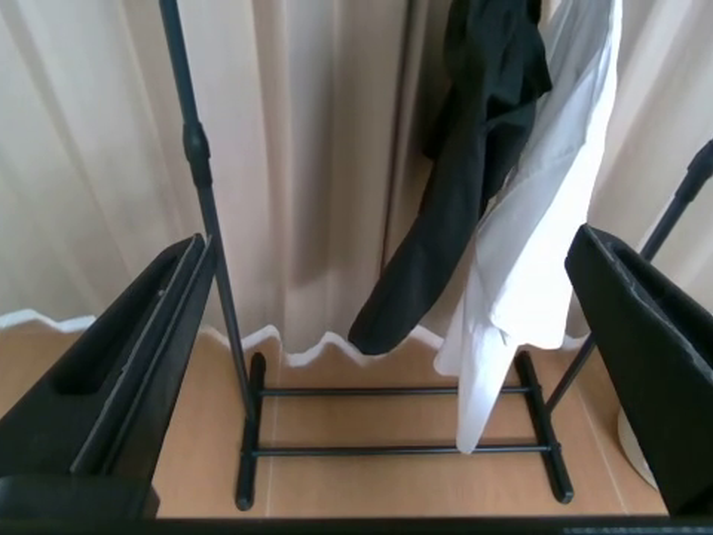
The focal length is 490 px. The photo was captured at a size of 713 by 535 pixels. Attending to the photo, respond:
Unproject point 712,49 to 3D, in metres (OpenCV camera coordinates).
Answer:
(0.572, -0.351, 0.764)

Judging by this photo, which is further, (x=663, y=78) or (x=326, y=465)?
(x=326, y=465)

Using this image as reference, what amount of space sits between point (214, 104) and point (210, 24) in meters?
0.121

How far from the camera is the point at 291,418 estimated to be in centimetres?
122.3

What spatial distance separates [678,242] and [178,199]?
107.4 cm

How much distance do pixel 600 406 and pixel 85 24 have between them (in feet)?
4.521

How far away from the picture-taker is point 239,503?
3.457ft

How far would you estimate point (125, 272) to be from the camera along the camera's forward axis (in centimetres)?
101.7

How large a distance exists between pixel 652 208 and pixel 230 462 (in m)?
1.098

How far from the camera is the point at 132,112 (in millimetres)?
729

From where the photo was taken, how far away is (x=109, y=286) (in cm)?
104.5

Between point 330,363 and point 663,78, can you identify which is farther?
point 330,363

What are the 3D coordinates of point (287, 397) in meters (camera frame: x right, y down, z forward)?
(-0.183, 0.342, 1.264)

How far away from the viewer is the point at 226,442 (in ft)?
3.786

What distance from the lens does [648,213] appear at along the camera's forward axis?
1018 mm

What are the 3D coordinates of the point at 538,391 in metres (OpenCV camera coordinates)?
(0.469, 0.320, 1.235)

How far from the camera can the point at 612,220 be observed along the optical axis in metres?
1.039

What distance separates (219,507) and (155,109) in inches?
33.20

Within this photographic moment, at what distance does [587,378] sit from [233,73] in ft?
3.920

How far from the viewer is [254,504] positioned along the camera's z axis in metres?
1.074

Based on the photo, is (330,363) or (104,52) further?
(330,363)
